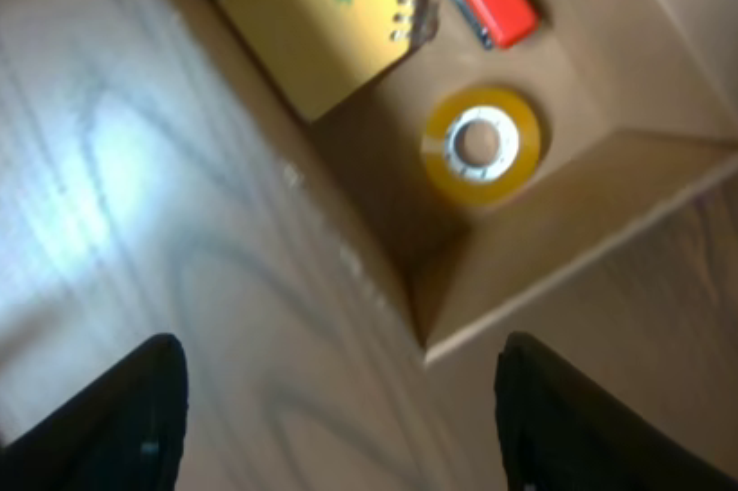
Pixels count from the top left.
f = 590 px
lens-to-notepad at (317, 2) distance: 11 inches
distance from fingertips to the tape roll at (474, 178): 8 inches
wrist-cam end effector alignment to the notepad at (317, 2): left by 0 inches and up by 1 inch
